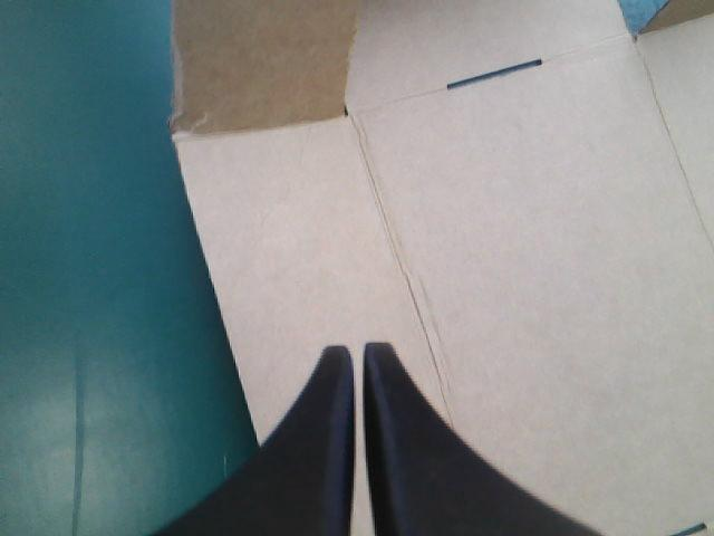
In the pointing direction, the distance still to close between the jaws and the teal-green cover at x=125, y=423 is 0.13 meters.
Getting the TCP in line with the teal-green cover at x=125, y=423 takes 0.11 meters left and 0.11 meters down.
